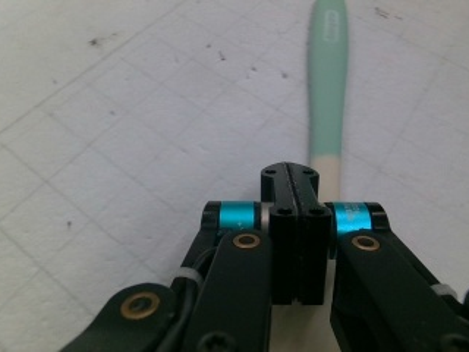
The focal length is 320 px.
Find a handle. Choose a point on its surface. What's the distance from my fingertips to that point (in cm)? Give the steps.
Where the fingertips would meet: pixel (283, 197), depth: about 11.4 cm
Handle: pixel (329, 81), depth: about 14.2 cm
Forward = object depth - fingertip depth = 14.2 - 11.4 = 2.8 cm
Right of the fingertips: about 2.3 cm
Down from the fingertips: about -5.0 cm
Distance = sqrt(forward^2 + right^2 + down^2) = sqrt(2.8^2 + 2.3^2 + (-5.0)^2) = 6.2 cm
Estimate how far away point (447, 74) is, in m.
0.15
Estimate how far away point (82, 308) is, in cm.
9.5
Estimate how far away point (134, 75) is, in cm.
14.0
